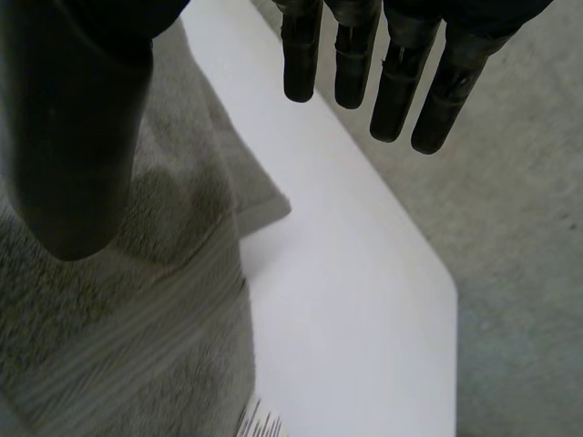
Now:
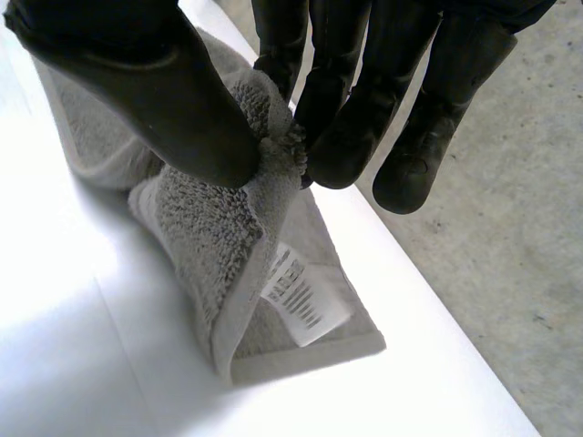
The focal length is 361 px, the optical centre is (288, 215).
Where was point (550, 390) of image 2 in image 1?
[438, 207]
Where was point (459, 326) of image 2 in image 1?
[371, 164]
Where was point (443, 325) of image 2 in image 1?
[355, 161]
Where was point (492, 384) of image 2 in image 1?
[394, 207]
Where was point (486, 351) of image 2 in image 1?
[392, 183]
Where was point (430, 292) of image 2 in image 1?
[346, 135]
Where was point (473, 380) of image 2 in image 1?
[378, 202]
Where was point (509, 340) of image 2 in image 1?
[411, 171]
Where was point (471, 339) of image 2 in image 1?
[380, 174]
